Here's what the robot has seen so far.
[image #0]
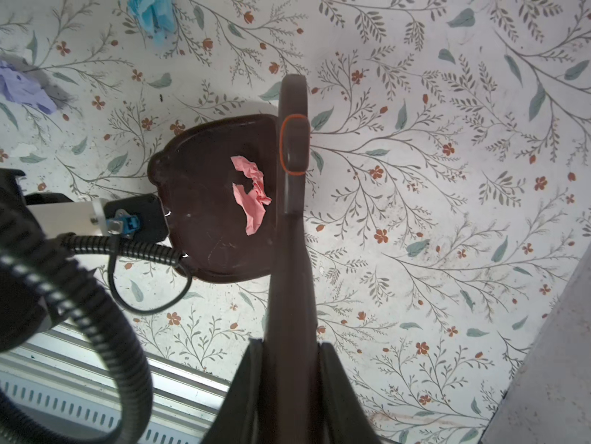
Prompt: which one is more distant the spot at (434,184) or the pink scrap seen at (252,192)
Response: The spot at (434,184).

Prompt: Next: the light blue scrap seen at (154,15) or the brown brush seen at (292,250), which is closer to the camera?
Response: The brown brush.

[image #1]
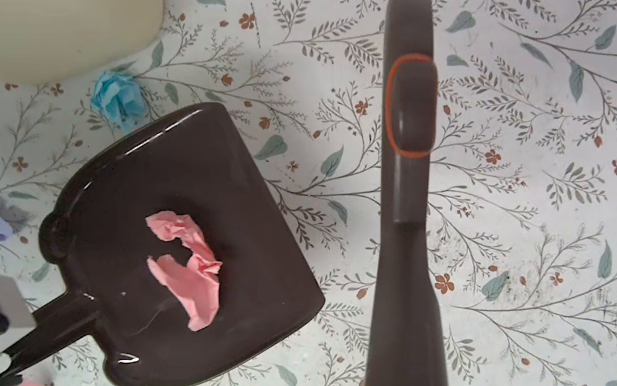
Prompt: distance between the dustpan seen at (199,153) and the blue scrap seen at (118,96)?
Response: 7.0 inches.

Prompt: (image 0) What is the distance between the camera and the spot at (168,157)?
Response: 9.7 inches.

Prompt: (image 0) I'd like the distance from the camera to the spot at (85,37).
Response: 10.6 inches.

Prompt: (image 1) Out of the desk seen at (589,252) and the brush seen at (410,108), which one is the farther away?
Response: The desk.

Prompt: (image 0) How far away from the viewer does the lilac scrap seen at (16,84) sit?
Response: 10.3 inches.

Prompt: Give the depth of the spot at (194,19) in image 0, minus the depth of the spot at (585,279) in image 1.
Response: -3.2 inches.

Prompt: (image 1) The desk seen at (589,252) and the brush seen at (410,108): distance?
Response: 13.1 inches.

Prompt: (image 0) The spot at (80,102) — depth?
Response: 11.1 inches.

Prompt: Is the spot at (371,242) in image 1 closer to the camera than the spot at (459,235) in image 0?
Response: No.

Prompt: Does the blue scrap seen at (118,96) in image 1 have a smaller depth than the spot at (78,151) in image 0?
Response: No.

